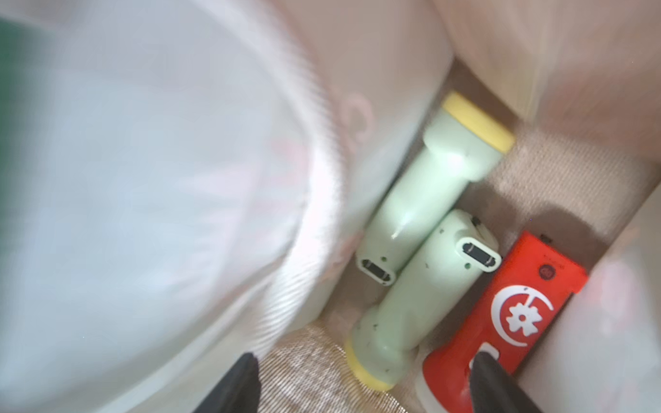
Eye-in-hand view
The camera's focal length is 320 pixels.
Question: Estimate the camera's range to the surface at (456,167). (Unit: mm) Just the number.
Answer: 193

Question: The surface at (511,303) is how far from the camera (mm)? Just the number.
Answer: 186

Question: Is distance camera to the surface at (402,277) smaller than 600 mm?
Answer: Yes

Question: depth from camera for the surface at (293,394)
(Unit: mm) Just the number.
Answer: 210

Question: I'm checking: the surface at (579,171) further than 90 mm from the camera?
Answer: Yes

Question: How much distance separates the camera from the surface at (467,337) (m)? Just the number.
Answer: 0.199

